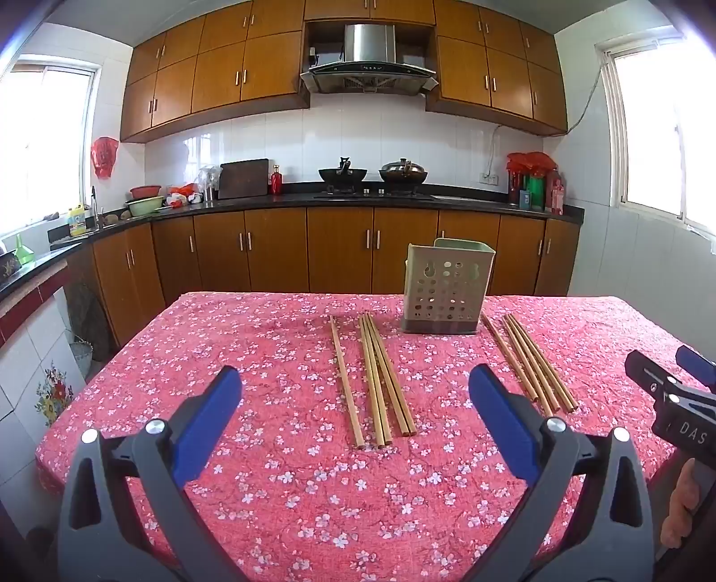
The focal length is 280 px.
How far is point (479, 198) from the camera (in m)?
1.940
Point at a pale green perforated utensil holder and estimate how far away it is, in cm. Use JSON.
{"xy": [445, 288], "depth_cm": 39.2}
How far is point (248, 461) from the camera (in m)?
0.199
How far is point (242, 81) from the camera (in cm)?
129.7
